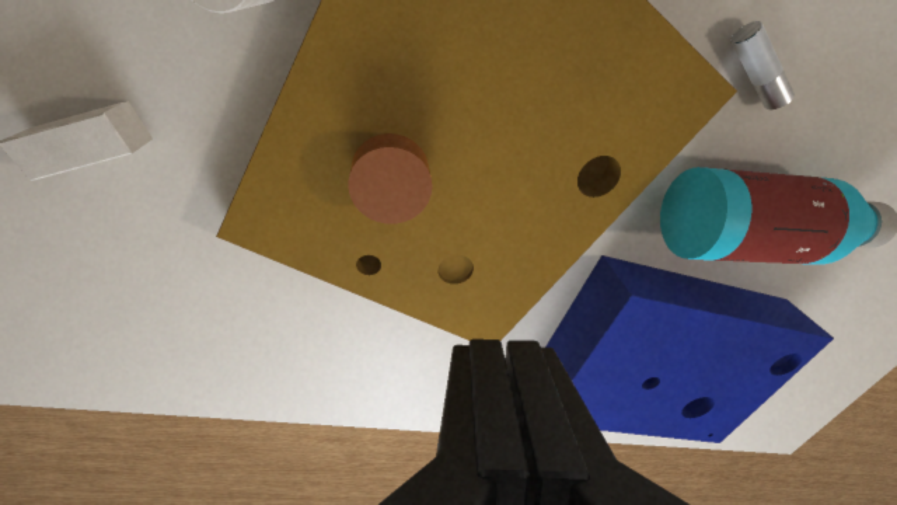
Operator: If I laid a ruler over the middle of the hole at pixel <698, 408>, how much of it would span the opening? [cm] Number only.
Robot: 2.7
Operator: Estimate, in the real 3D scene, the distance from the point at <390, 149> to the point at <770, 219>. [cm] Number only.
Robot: 20.8
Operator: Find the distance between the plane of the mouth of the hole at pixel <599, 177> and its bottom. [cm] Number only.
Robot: 1.7
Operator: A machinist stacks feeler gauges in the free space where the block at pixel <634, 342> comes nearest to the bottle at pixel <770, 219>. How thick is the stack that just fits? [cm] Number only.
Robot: 2.7
